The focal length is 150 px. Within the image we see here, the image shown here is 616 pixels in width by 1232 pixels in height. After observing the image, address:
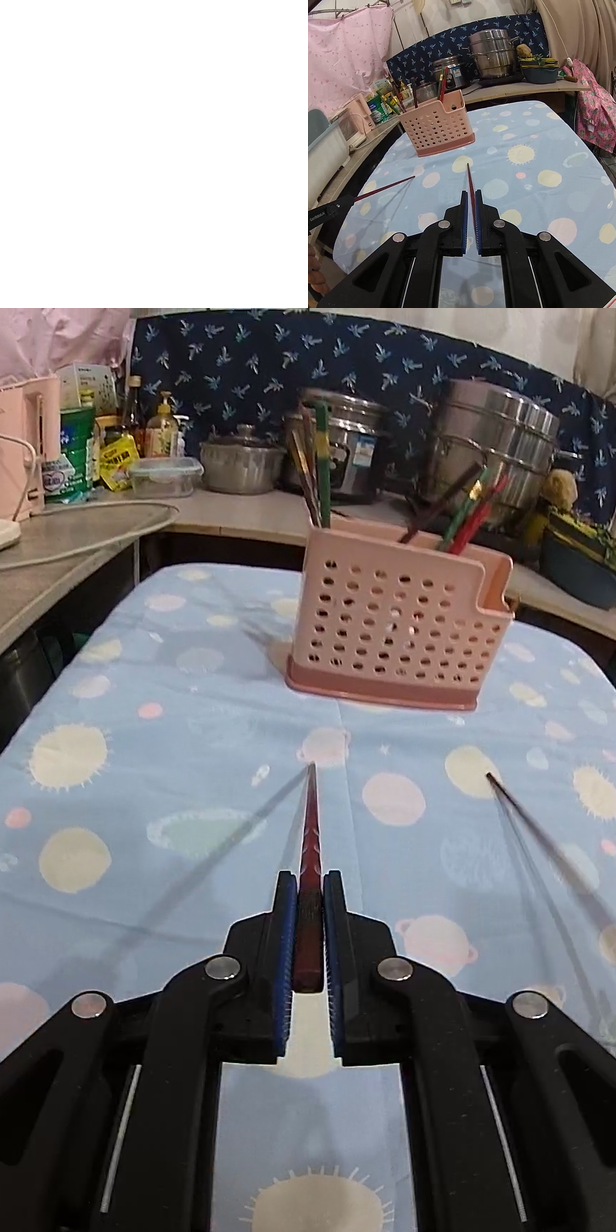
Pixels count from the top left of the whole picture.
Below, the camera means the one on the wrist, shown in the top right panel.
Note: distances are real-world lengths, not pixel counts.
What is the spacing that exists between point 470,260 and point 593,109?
0.941m

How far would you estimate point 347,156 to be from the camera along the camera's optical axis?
49.6 centimetres

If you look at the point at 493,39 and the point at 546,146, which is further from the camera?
the point at 493,39

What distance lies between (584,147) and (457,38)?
1194 mm

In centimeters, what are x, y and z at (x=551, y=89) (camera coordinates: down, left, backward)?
(-32.6, -43.5, -57.6)

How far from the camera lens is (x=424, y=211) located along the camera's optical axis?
270 millimetres

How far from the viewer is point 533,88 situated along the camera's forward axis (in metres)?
0.622

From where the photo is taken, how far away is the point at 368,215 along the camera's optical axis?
0.306 m

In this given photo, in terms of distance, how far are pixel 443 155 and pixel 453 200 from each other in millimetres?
158

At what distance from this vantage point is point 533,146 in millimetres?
317

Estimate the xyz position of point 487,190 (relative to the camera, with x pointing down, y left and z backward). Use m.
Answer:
(0.068, -0.046, -0.266)

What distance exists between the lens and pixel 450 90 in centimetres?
95.8

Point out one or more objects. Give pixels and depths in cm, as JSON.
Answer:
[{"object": "holder", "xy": [435, 125], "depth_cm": 38.5}]

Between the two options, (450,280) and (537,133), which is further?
(537,133)

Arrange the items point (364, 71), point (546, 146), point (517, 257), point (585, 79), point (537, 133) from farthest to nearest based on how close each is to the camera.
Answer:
point (364, 71) → point (585, 79) → point (537, 133) → point (546, 146) → point (517, 257)

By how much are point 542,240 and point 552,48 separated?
4.101 ft

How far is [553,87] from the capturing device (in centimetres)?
58.3

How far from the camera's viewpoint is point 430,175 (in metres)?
0.353
